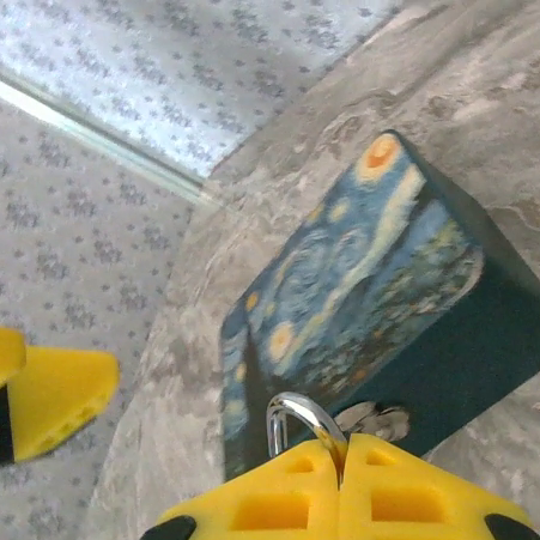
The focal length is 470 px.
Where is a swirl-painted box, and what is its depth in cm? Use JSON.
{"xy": [398, 299], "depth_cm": 18.9}
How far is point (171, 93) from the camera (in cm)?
69.0
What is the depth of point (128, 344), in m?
0.77
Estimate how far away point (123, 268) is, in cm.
78.8
